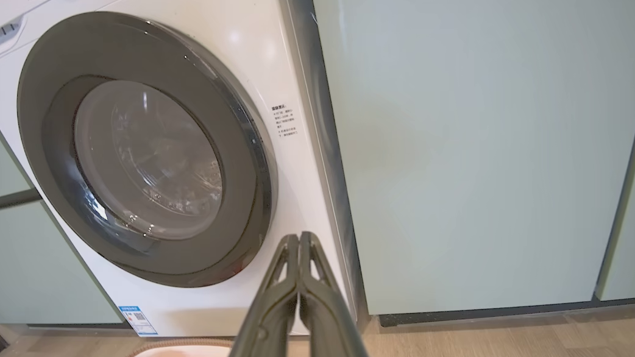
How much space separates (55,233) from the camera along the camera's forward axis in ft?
2.047

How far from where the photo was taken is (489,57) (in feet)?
1.335

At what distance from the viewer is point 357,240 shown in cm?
54.1

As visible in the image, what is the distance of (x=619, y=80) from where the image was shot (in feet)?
1.333

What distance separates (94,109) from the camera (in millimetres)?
500

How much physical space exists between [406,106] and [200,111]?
29.9 cm

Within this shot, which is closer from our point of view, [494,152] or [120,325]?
[494,152]

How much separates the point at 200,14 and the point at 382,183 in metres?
0.363

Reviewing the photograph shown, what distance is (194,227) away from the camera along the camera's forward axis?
1.877 feet

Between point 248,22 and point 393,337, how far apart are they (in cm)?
67.1

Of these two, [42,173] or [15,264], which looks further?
[15,264]

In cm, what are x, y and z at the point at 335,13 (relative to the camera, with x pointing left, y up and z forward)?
(-2.3, 21.3, 39.6)

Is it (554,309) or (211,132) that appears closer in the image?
(211,132)

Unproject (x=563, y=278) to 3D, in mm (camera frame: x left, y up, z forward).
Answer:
(-442, -180, 545)

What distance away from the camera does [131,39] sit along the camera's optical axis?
0.399 m

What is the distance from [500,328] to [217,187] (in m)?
0.651

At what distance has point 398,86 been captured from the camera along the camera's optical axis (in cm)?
42.8

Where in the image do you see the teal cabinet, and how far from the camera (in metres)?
(487, 156), 0.462 metres
